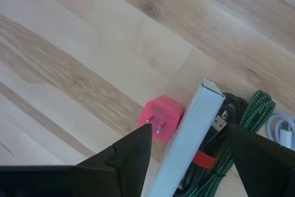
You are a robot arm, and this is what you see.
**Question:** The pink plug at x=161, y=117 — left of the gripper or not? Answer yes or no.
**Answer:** Yes

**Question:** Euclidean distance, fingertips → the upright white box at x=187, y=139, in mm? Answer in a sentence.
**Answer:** The gap from the gripper tips to the upright white box at x=187, y=139 is around 6 millimetres.

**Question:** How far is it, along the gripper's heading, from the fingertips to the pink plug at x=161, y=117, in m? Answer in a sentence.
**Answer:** Projected onto the approach axis, the distance from the fingertips to the pink plug at x=161, y=117 comes to 0.048 metres.

